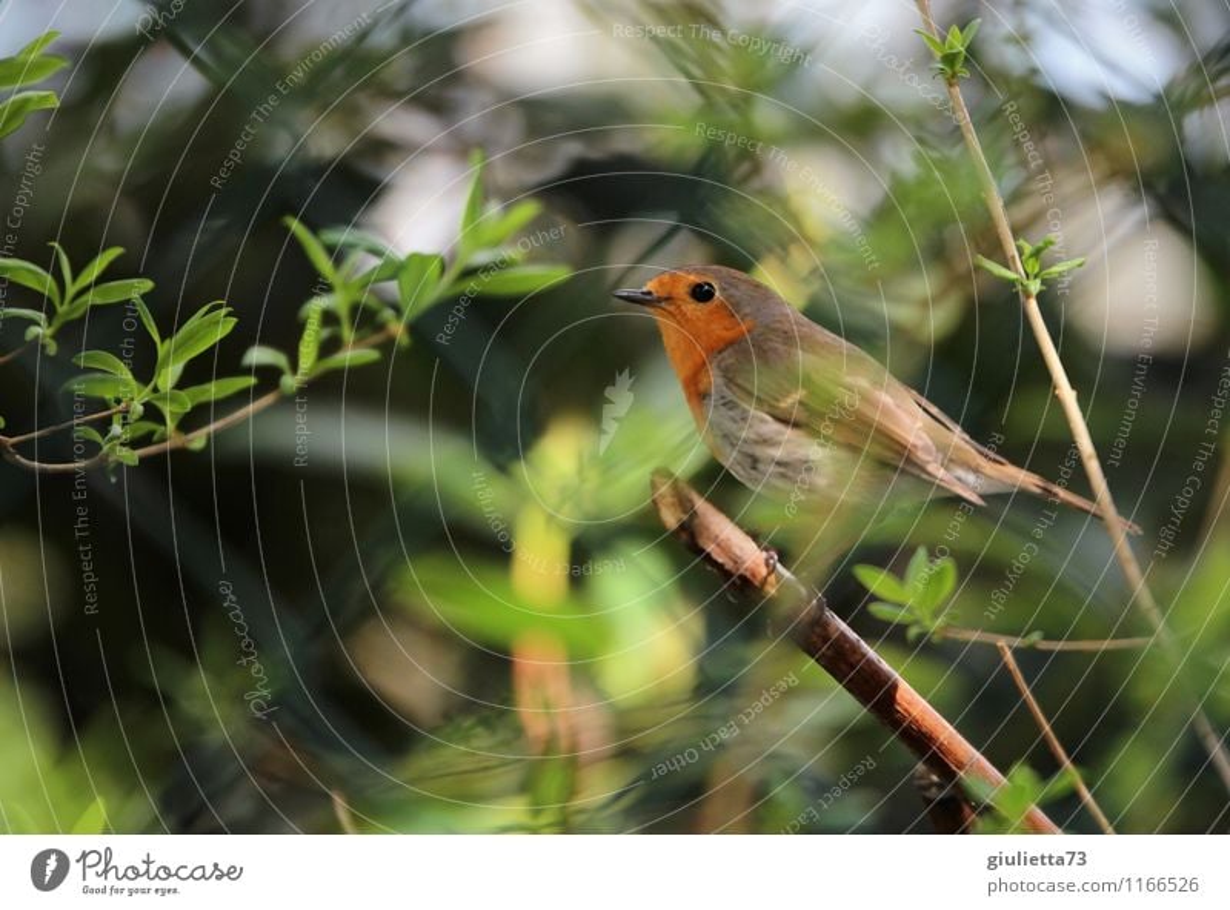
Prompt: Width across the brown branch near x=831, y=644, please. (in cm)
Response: 1.1cm

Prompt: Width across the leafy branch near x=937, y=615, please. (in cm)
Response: 1.8cm

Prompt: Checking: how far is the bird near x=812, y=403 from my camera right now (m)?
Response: 0.446m

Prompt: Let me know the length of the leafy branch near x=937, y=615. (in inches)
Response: 2.8in

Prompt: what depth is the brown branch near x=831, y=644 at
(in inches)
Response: 17.5in

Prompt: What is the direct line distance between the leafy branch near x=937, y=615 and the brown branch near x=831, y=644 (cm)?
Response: 3.3cm

